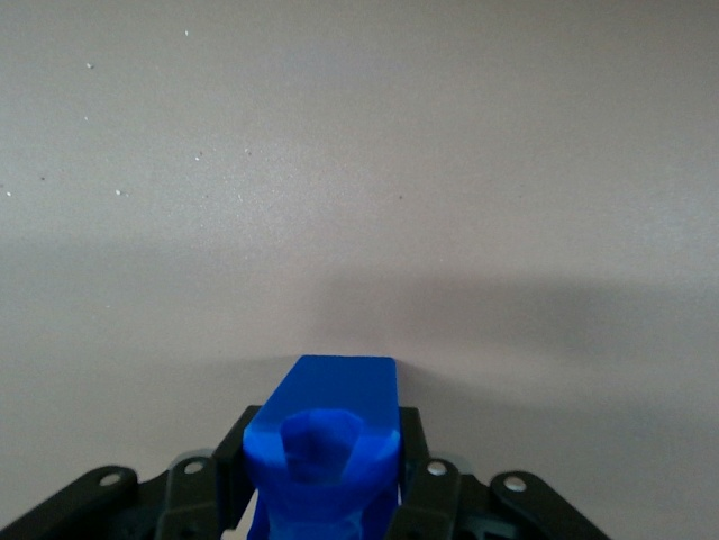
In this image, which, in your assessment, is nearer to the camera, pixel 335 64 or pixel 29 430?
pixel 335 64

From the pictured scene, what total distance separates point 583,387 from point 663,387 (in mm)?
35

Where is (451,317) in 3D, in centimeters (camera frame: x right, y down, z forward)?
(3.9, 2.1, 19.7)

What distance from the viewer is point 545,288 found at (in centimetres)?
19.3

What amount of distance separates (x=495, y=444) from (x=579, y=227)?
10.5 cm

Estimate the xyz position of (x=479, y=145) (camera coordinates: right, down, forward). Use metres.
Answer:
(0.051, -0.055, 0.192)

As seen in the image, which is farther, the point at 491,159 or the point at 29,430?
the point at 29,430

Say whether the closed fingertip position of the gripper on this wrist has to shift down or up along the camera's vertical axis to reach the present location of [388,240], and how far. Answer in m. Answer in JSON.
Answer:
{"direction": "up", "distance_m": 0.067}

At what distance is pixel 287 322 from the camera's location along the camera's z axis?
0.668ft

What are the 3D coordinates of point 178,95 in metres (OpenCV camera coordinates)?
(-0.087, -0.082, 0.201)

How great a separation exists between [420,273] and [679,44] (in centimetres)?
14.6

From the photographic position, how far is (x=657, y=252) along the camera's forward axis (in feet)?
0.617

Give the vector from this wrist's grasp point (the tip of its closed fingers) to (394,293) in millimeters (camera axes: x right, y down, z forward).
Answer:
(24, -43, 44)

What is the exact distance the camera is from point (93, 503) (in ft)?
0.297

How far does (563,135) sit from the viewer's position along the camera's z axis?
0.618ft

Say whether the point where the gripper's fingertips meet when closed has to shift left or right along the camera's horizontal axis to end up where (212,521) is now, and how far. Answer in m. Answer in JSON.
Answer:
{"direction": "left", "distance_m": 0.020}

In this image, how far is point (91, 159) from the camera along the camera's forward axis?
207mm

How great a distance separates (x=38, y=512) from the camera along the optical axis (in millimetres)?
88

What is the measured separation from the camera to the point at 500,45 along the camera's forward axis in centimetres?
18.8

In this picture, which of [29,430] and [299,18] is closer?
[299,18]

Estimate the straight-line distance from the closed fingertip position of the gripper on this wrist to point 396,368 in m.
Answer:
0.038

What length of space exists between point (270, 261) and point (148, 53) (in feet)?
0.371

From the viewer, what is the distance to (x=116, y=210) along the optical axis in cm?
20.7

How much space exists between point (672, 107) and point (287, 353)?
202 millimetres

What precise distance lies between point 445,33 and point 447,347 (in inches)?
5.51
